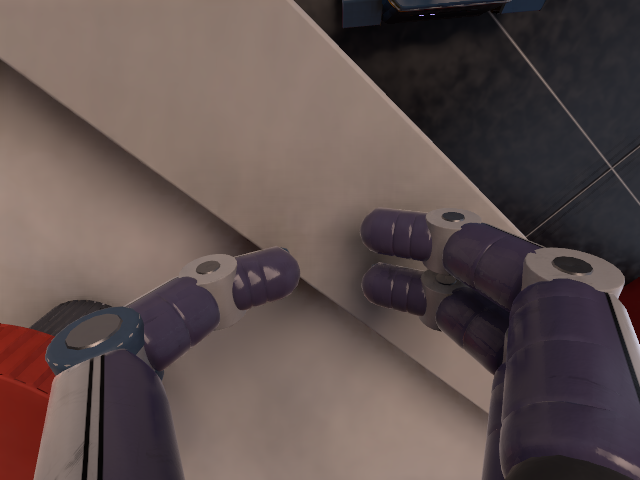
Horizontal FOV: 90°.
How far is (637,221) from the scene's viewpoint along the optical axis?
1248 millimetres

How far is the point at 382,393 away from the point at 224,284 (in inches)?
7.85

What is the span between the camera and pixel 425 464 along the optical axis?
28.5cm

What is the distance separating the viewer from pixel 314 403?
25.3 cm

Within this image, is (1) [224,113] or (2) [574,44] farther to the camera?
(2) [574,44]

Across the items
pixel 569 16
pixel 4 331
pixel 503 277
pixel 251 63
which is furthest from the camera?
pixel 569 16

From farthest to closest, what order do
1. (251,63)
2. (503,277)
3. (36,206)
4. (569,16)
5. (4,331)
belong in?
(569,16), (36,206), (4,331), (251,63), (503,277)

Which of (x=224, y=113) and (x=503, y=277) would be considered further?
(x=224, y=113)

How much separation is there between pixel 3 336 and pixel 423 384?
253 millimetres

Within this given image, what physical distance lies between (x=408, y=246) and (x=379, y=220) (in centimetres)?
1.2

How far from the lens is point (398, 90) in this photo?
1061 mm

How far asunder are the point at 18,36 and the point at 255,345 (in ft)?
0.64

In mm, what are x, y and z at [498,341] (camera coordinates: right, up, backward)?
(48, -27, -85)

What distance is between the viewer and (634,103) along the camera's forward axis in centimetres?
107.0

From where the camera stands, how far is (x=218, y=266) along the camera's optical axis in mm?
102

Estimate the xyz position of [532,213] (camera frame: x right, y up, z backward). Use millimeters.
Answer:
(826, 103, -1239)

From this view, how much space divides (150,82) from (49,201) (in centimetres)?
12.5

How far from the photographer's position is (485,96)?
3.498 feet

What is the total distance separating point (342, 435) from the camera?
270mm

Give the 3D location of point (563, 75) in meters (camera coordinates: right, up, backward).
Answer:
(0.793, 0.536, -1.038)

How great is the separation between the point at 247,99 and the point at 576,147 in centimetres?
141.2

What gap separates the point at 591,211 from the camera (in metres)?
1.23

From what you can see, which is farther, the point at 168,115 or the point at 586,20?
the point at 586,20
